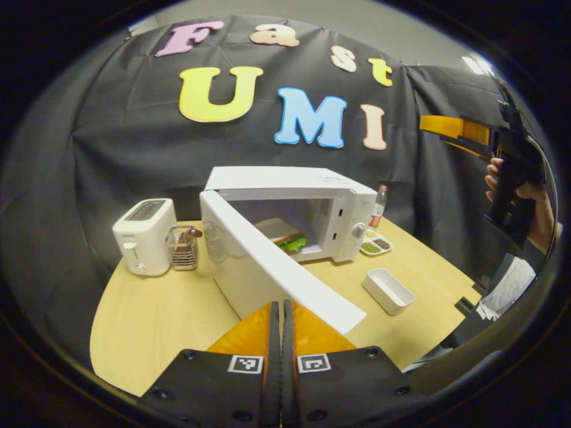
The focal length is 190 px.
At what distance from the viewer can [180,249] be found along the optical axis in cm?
46.2

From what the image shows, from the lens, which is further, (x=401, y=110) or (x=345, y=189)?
(x=401, y=110)

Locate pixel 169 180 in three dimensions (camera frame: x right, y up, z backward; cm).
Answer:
(-45.8, 15.5, -64.2)

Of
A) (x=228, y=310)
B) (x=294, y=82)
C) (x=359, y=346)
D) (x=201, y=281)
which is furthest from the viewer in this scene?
(x=294, y=82)

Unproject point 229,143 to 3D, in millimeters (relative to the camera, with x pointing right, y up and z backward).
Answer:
(-221, 324, -695)

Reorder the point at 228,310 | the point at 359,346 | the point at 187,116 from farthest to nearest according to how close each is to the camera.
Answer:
the point at 187,116 → the point at 228,310 → the point at 359,346

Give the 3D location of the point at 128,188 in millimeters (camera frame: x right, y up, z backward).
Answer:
(-632, 125, -571)

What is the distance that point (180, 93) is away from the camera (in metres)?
0.522

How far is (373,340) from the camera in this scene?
306 millimetres

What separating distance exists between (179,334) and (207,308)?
10.8cm

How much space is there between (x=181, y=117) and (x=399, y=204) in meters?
1.275

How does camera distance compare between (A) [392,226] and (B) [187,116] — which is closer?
(B) [187,116]

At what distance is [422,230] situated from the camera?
1.025 meters

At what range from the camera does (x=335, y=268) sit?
1.825ft

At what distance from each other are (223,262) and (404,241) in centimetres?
78.1

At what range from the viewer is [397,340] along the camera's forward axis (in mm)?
292

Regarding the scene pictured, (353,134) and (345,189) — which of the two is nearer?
(345,189)

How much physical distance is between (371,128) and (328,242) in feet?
2.620

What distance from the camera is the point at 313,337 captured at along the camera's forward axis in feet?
0.285

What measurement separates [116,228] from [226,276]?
0.331 meters

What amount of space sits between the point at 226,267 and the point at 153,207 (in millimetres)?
376

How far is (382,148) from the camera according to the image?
0.950 metres

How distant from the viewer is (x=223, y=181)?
430 millimetres
